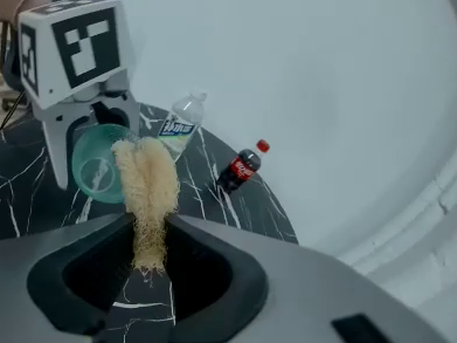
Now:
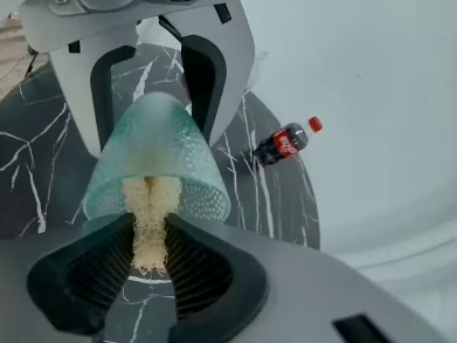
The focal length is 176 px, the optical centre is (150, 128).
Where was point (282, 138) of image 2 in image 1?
[237, 164]
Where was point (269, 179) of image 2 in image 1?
[236, 204]
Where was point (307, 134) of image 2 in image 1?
[258, 155]
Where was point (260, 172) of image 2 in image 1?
[225, 199]
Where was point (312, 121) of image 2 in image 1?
[260, 143]
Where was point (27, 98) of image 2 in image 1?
[8, 142]
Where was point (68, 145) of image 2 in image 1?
[44, 183]
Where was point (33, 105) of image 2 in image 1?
[14, 149]
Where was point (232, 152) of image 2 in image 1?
[196, 184]
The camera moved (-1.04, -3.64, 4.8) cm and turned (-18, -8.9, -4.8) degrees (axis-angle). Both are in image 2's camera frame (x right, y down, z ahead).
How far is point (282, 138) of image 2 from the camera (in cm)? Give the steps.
In image 1: (237, 164)
Lens distortion: too large to triangulate
Depth by eye ≈ 31.5 cm
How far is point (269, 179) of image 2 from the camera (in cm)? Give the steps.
In image 1: (236, 204)
Lens distortion: too large to triangulate
Depth by eye ≈ 36.2 cm
